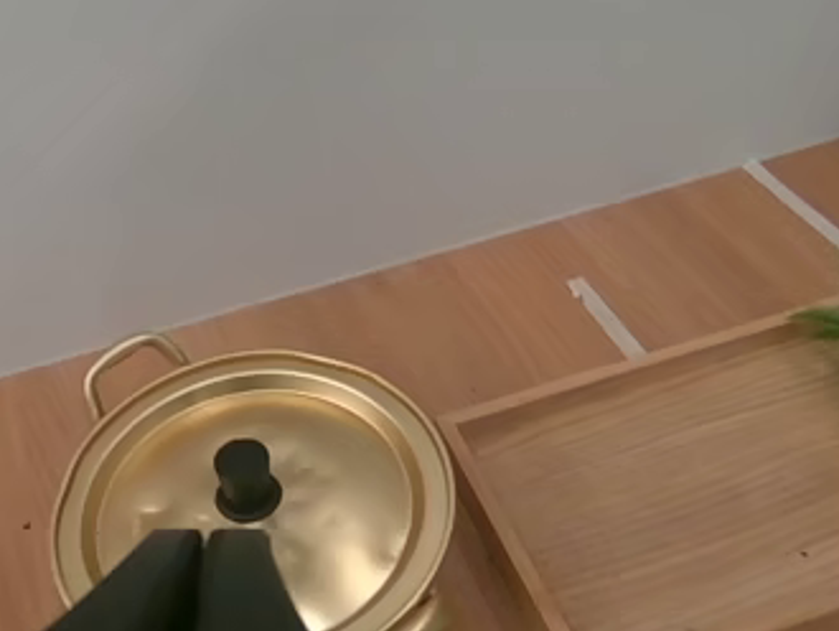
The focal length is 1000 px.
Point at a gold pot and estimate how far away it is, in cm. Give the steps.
Location: (298, 446)
Endpoints: (77, 459), (446, 545)
Span in pixels = √((446 − 77)² + (545 − 459)²) = 379 px
Physical span ≈ 16.7 cm
Distance from the camera = focal length × physical span / span in pixels = 1000 × 16.7 / 379 = 44.1 cm
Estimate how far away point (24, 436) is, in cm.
56.1
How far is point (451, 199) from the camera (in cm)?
61.7
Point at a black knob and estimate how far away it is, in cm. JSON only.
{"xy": [247, 497], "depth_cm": 40.1}
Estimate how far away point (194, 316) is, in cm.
61.4
